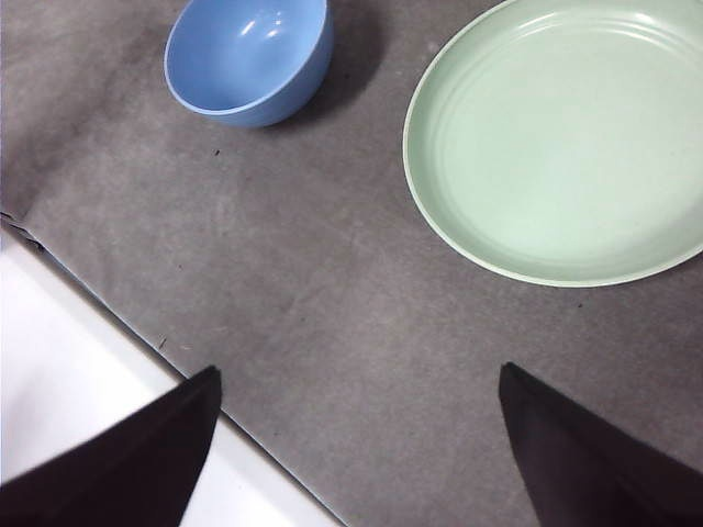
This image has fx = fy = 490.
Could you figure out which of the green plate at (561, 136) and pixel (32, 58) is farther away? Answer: Pixel (32, 58).
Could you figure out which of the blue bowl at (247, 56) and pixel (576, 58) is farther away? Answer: The blue bowl at (247, 56).
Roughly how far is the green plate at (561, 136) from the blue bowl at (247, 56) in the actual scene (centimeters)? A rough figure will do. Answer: About 26 centimeters.
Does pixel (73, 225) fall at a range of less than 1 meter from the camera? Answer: Yes.
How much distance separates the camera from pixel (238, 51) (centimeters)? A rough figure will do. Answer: About 42 centimeters.
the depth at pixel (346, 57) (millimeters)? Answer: About 389 millimeters.
